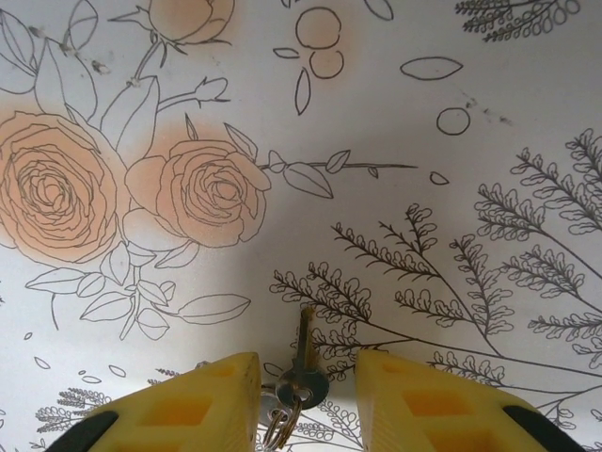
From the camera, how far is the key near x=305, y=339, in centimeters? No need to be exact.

~9cm

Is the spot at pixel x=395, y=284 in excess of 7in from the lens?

Nope

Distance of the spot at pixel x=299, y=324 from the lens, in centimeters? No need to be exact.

~9cm

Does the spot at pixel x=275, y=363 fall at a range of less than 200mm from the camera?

Yep

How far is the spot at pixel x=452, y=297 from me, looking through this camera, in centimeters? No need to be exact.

~8cm

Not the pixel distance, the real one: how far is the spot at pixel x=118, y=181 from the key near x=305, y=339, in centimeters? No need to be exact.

~6cm

